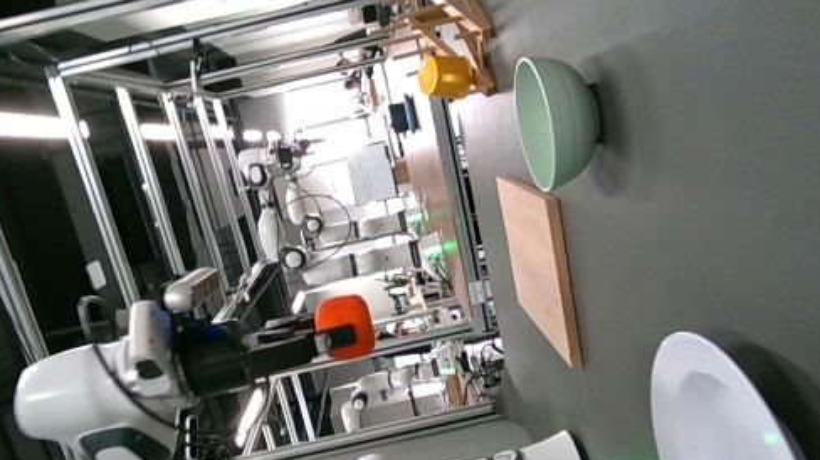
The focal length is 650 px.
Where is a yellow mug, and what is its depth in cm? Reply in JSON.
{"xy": [442, 74], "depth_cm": 105.8}
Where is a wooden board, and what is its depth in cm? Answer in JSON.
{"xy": [540, 292], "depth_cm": 99.9}
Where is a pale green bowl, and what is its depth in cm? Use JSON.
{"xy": [557, 120], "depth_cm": 58.5}
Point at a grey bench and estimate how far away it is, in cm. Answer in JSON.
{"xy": [792, 177], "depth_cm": 34.8}
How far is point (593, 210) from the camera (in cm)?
69.7
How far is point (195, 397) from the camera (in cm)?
65.1
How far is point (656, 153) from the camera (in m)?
0.51
